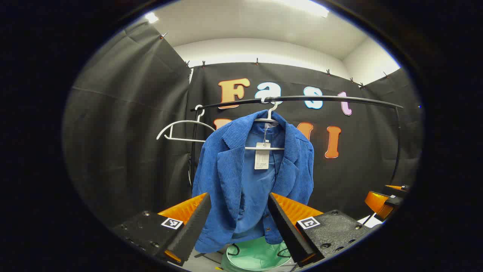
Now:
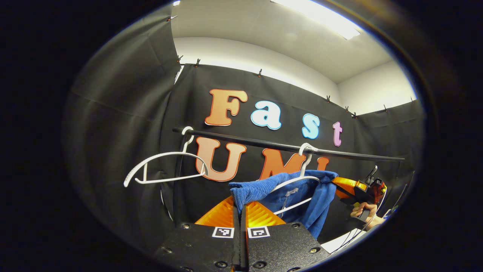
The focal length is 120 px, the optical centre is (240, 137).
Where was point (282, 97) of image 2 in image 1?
[280, 76]
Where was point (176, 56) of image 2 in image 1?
[184, 62]
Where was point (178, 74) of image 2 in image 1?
[190, 75]
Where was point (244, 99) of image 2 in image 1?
[247, 84]
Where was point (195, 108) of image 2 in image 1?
[209, 98]
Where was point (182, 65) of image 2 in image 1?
[191, 68]
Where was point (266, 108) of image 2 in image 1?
[267, 88]
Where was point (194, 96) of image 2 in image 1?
[207, 89]
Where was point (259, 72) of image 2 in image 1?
[257, 61]
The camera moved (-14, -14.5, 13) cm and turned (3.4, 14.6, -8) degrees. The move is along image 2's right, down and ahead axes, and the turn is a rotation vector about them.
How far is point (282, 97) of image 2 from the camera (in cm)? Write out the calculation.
Match in image 1: (280, 76)
Lens distortion: too large to triangulate
Depth ≈ 85.5 cm
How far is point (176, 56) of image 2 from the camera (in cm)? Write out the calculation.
Match in image 1: (184, 62)
Lens distortion: too large to triangulate
Depth ≈ 63.7 cm
